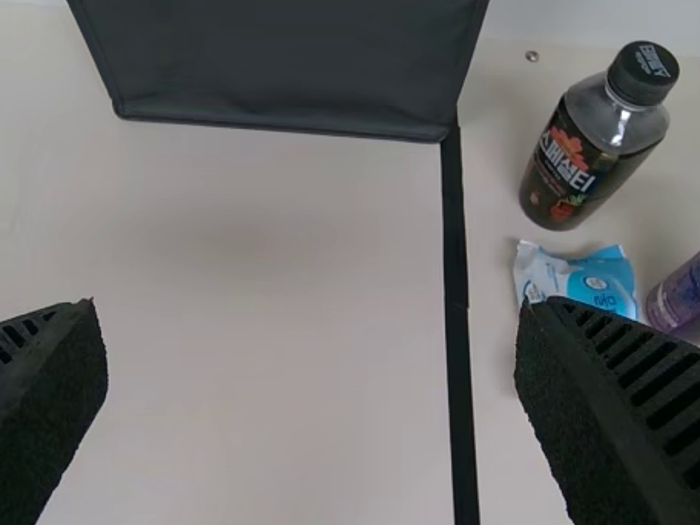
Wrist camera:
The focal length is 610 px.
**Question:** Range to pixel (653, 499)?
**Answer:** 6.5 cm.

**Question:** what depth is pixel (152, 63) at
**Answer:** 47.9 cm.

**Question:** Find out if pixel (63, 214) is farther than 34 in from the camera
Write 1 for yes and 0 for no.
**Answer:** 0

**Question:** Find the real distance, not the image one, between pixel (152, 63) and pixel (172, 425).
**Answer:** 28.0 cm.

